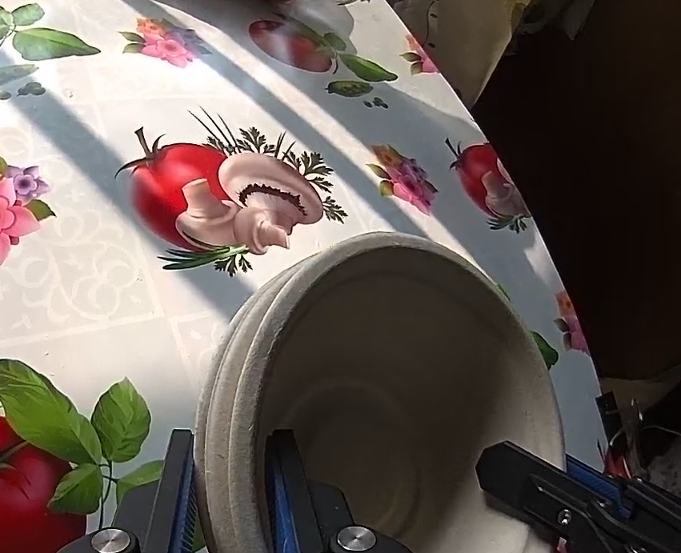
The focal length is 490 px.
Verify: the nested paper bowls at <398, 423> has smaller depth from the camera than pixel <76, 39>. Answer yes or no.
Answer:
yes
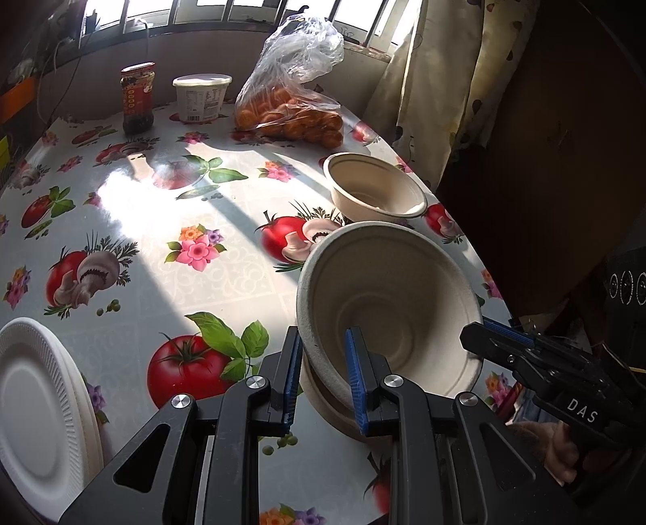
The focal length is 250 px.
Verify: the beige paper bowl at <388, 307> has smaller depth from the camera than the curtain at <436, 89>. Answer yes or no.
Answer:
yes
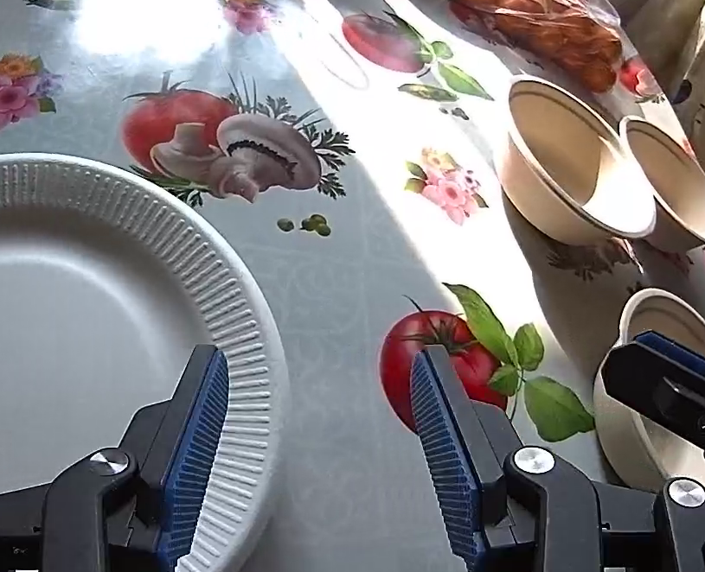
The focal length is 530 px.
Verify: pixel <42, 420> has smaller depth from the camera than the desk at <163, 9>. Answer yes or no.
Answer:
yes
